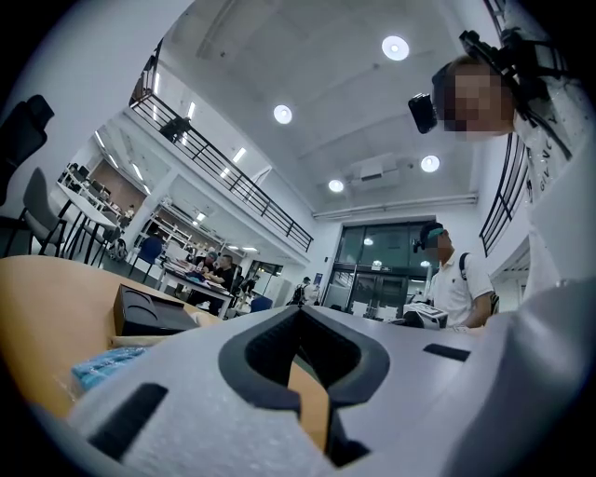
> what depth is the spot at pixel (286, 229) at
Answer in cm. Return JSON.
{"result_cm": 472.3}
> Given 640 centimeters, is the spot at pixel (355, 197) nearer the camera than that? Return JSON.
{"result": true}
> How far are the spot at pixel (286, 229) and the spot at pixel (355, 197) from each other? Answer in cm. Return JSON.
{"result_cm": 270.3}
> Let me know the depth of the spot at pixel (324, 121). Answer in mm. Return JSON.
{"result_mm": 2880}
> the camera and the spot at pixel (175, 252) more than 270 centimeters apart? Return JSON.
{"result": false}
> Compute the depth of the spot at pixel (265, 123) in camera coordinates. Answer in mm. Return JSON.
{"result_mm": 3114}
